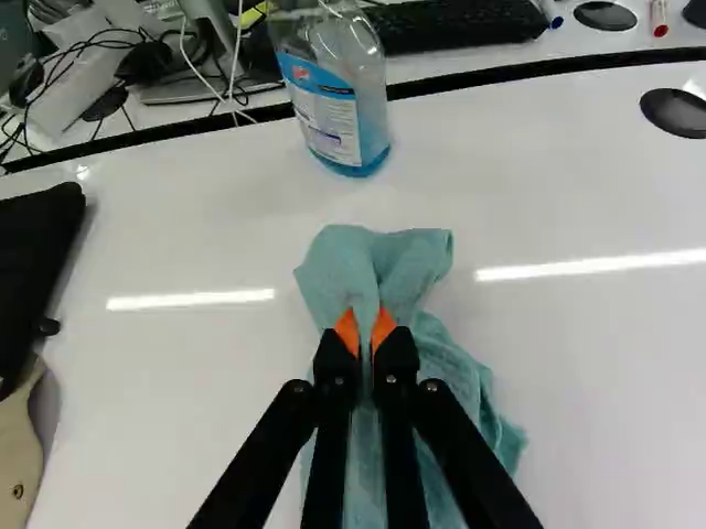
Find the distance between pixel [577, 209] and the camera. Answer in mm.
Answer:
262
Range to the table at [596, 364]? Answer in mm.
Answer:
206
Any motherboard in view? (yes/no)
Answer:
No.
